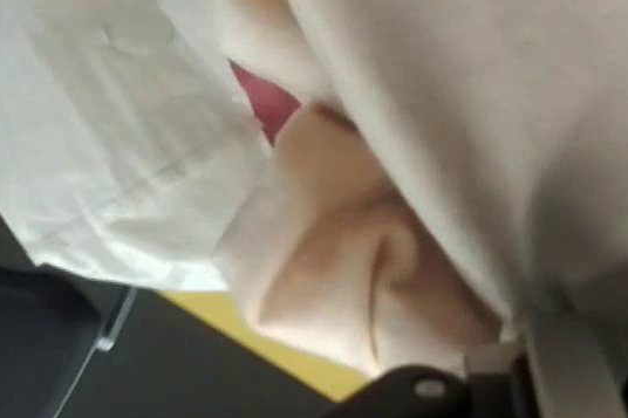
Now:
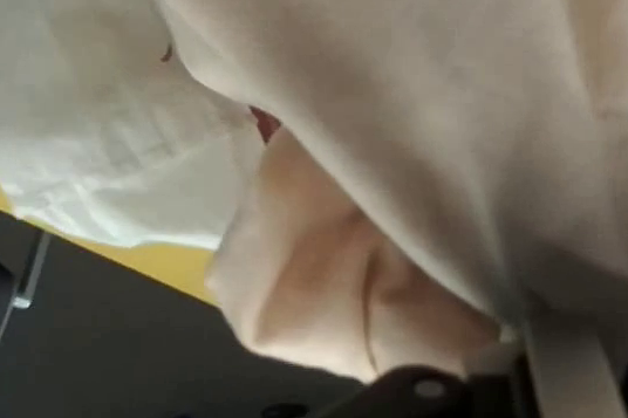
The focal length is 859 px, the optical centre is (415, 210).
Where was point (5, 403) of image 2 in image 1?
out of view
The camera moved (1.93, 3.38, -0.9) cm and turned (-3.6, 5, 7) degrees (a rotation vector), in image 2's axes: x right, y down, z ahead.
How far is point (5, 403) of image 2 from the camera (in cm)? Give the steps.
Same point in image 1: out of view, so can't triangulate
Depth ≈ 283.1 cm
